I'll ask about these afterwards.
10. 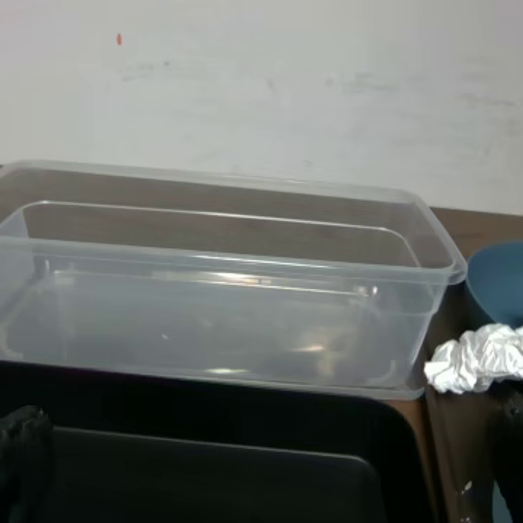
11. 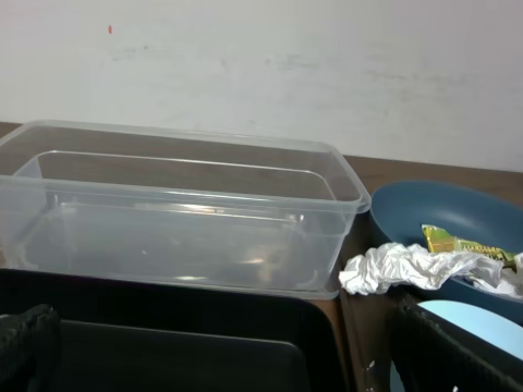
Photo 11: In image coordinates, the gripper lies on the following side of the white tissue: left.
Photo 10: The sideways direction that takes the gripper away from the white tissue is left.
